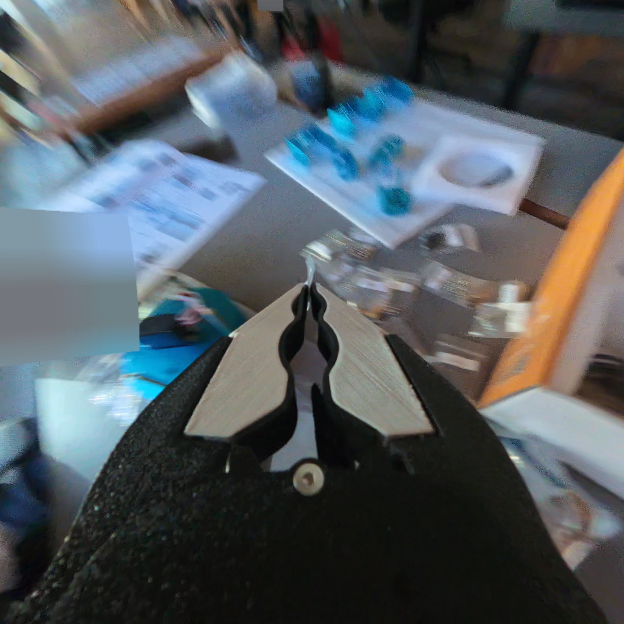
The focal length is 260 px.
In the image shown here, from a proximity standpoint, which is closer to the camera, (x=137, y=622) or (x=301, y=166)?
(x=137, y=622)

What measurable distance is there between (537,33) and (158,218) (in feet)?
5.053

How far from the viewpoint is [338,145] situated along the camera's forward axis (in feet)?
1.477

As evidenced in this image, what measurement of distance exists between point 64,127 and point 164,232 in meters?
0.808

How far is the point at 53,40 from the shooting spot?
2.055m

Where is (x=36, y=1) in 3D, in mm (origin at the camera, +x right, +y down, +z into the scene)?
(-3582, -4034, 3401)

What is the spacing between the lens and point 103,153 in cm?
106.3

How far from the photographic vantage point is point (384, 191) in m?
0.363

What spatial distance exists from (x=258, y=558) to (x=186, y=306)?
0.242 meters

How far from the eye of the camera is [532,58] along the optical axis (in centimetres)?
106.8

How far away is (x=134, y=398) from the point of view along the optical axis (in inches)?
11.16

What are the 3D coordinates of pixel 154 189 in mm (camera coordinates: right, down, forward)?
(-298, -230, 494)

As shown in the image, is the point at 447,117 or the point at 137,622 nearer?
the point at 137,622

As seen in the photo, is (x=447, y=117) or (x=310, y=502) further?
(x=447, y=117)

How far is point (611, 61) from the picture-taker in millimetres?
1672

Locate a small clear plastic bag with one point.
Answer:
(309, 270)

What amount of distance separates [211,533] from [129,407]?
11.90 inches

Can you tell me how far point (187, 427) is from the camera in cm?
6.5
